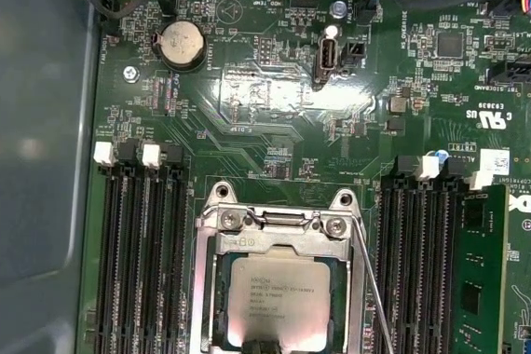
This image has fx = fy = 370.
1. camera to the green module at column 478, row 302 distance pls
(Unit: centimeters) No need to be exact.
14 centimeters.
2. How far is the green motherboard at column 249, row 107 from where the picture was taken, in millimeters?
170 millimeters.
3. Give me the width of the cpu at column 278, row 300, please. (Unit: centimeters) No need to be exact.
About 4 centimeters, judging by the image.
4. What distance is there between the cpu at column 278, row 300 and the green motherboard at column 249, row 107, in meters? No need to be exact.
Around 0.09 meters.
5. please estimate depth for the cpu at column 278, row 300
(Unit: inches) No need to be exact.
Approximately 6 inches.
